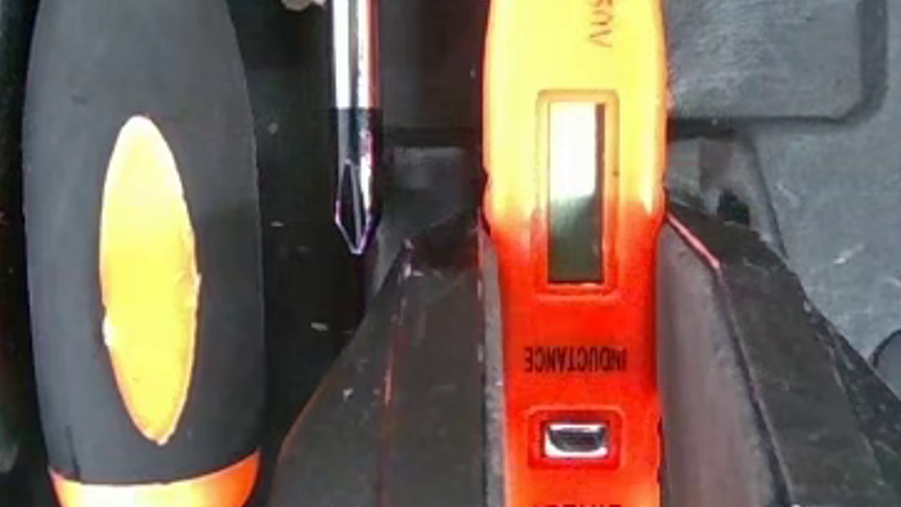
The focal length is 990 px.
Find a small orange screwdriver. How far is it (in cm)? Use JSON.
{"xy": [561, 115], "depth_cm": 9.1}
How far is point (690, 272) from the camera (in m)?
0.083
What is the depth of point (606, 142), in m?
0.091
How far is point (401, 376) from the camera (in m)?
0.070
